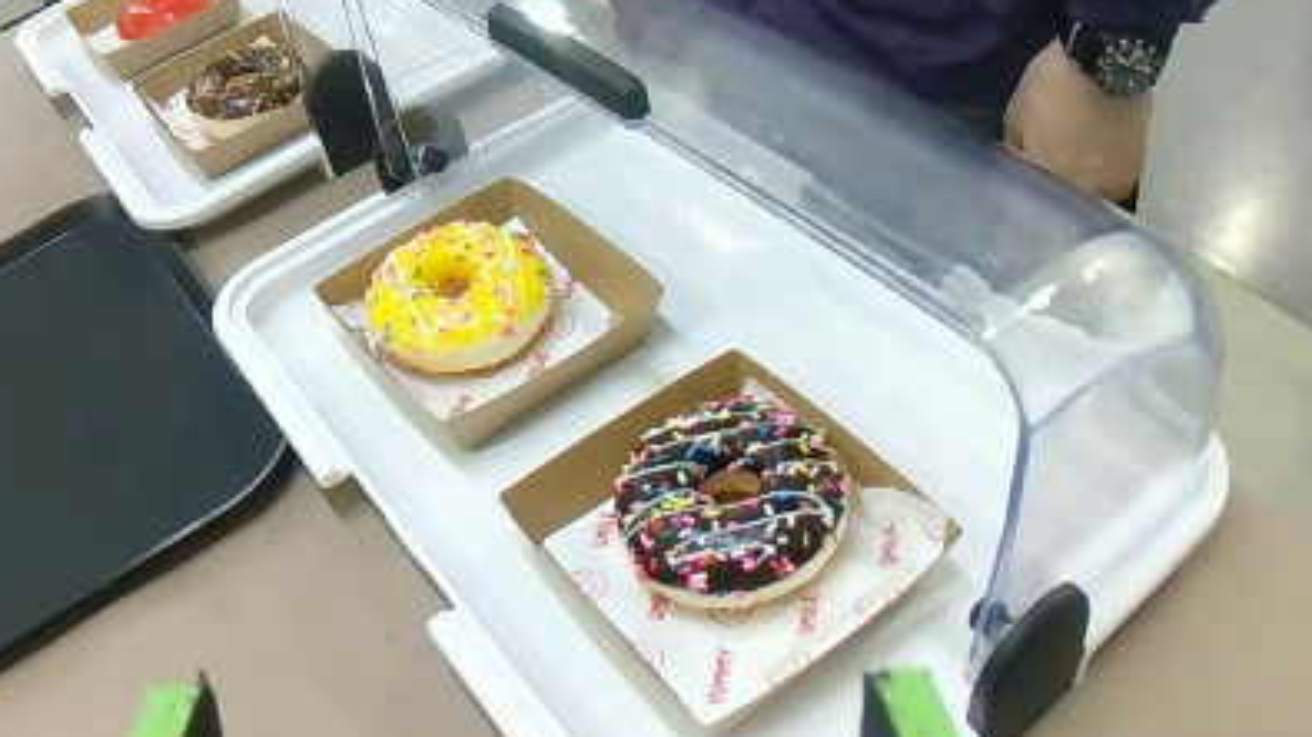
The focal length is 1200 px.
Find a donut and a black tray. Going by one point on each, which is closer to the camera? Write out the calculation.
Donut: at (732, 489), depth: about 46.0 cm
Black tray: at (38, 423), depth: about 64.8 cm
Compare the depths: 46.0 < 64.8
Closer: donut
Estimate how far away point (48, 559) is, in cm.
57.0
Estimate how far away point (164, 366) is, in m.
0.658
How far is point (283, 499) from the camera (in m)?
0.565
